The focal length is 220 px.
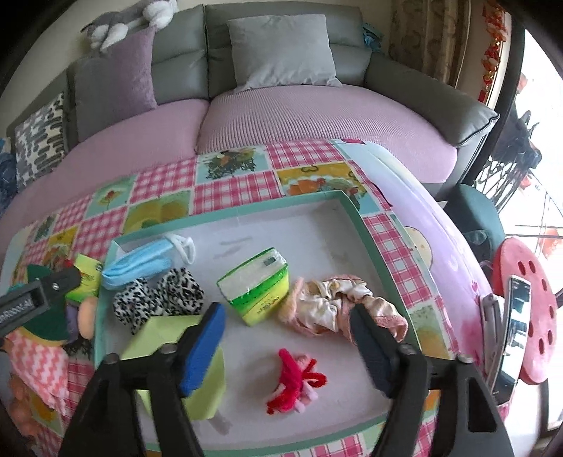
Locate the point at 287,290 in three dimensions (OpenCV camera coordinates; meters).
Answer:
(0.001, 0.034, 0.172)

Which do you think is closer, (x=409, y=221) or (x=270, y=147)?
(x=409, y=221)

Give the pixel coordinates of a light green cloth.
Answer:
(169, 338)

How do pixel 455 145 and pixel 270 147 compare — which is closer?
pixel 270 147

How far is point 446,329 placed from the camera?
0.170 metres

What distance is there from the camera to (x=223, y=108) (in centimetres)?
52.3

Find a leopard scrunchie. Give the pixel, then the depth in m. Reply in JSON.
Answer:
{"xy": [158, 298], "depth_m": 0.173}

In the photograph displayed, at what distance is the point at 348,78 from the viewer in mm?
730

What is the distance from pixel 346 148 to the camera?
0.358 m

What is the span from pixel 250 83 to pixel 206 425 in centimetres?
85.3

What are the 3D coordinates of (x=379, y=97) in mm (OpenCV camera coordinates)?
(348, -560, 606)

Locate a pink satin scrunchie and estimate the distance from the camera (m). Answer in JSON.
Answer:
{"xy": [334, 309], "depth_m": 0.164}

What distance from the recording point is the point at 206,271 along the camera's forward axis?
0.214 metres

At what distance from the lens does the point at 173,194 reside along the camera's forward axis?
29.1 centimetres

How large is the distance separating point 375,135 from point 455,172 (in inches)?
18.12

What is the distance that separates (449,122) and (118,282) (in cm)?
89.4

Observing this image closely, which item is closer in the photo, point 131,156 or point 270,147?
point 270,147

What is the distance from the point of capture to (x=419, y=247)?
226 millimetres

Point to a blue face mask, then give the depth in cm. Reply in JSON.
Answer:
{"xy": [141, 264], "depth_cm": 17.2}

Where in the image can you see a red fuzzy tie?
(295,382)

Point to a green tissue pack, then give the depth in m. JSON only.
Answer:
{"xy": [257, 291], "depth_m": 0.140}

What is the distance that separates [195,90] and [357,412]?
104.5cm

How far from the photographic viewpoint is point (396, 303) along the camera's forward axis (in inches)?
6.65
